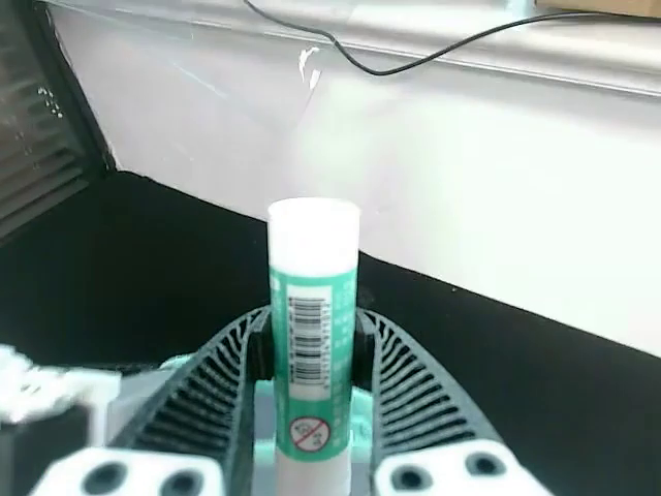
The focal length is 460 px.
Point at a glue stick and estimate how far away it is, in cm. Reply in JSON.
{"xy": [313, 231], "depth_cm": 10.8}
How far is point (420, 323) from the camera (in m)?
0.473
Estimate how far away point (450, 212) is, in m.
0.444
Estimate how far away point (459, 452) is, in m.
0.079
